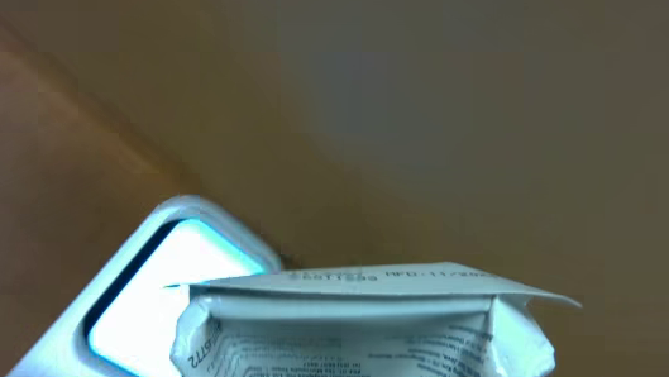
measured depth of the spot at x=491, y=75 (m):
0.21
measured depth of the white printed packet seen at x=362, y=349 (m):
0.08
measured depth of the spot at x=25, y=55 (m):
0.31
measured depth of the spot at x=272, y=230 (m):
0.35
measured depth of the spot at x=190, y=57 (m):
0.27
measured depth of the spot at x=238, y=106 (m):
0.28
